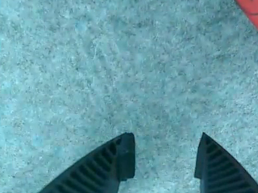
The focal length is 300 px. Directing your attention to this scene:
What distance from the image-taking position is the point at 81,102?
230 mm

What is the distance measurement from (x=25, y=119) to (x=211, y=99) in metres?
0.145

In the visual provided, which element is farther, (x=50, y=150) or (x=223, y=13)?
(x=50, y=150)

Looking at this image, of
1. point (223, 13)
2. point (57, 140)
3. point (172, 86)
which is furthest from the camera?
point (57, 140)

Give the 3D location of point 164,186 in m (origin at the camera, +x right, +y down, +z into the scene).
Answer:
(0.031, 0.078, 0.254)

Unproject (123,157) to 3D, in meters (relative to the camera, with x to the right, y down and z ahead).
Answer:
(-0.002, 0.025, 0.119)

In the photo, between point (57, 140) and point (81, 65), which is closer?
point (81, 65)

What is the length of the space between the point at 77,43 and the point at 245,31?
116 mm

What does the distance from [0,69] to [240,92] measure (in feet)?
0.580

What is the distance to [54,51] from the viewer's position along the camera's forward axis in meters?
0.216

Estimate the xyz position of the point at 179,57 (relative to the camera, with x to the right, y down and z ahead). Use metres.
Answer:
(0.036, -0.028, 0.208)

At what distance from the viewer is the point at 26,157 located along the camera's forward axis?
256mm

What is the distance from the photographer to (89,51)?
21.3 centimetres

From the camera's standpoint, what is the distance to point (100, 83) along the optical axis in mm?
222

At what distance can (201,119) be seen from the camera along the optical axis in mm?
225

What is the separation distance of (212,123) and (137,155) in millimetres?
67

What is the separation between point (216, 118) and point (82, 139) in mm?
108

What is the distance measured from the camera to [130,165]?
0.124 meters

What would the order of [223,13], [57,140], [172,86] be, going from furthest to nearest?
[57,140], [172,86], [223,13]

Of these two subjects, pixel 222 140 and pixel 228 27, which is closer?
pixel 228 27

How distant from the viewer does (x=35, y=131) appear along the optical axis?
24.4 centimetres

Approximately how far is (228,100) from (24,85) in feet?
0.502

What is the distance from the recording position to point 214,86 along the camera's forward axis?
0.700 feet
